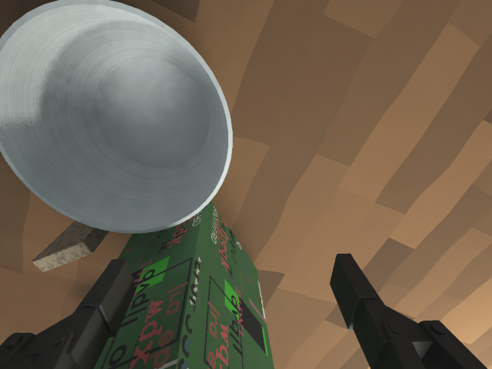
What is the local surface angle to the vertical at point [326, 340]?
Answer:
90 degrees.
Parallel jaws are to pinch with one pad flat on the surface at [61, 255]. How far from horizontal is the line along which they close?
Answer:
89 degrees.
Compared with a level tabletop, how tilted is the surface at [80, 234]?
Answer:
90 degrees.
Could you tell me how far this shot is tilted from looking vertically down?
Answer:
24 degrees.
